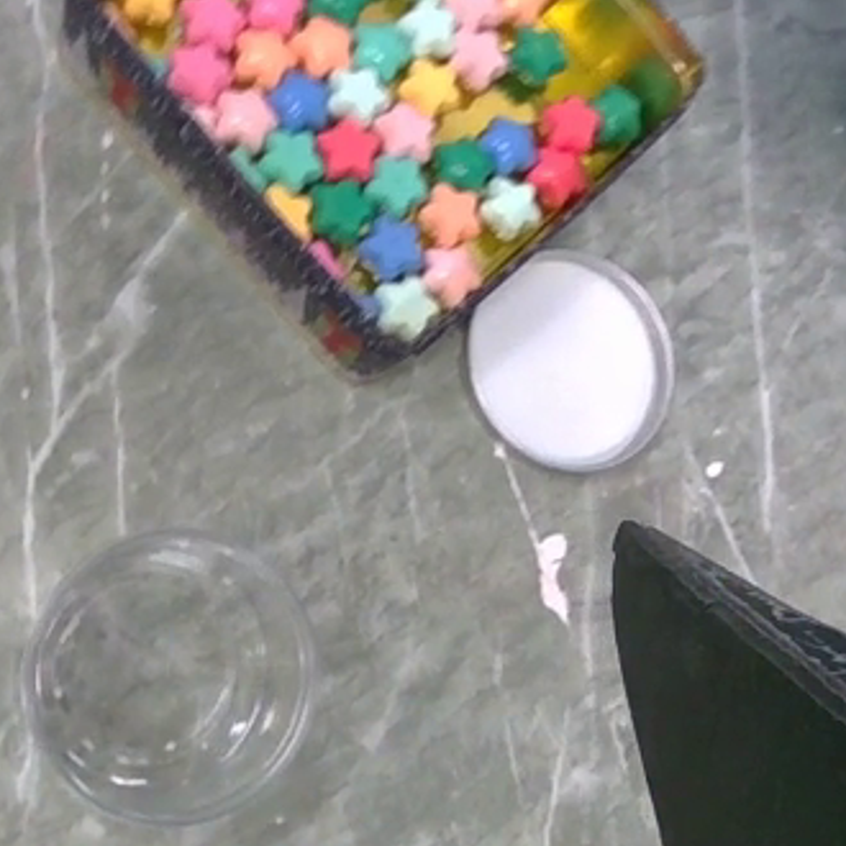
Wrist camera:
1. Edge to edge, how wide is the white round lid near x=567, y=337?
Roughly 0.084 metres.
